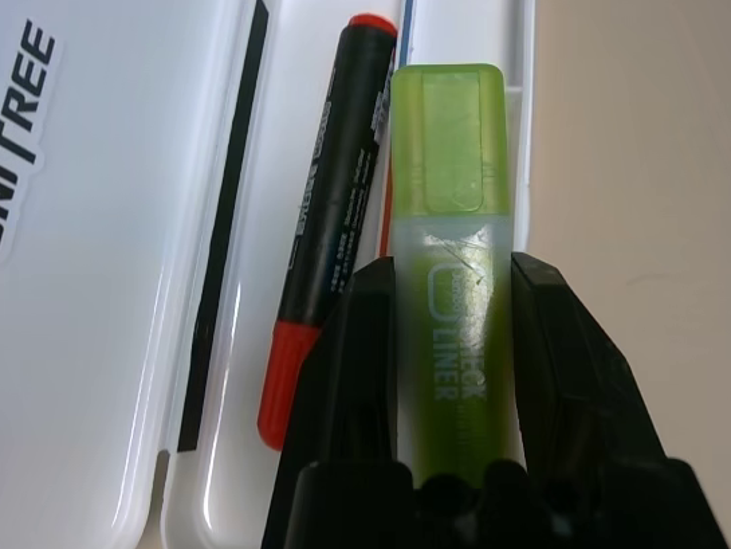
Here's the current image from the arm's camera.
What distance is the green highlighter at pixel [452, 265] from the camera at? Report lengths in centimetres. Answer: Around 10.4 centimetres.
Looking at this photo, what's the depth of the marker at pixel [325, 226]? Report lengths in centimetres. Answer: Roughly 14.4 centimetres.
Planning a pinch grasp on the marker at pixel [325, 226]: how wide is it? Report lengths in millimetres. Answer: The marker at pixel [325, 226]: about 17 millimetres.
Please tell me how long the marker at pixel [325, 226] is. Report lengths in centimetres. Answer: Roughly 12.6 centimetres at its longest.
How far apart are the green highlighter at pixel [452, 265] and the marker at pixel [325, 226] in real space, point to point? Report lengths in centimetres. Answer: Just about 5.2 centimetres.
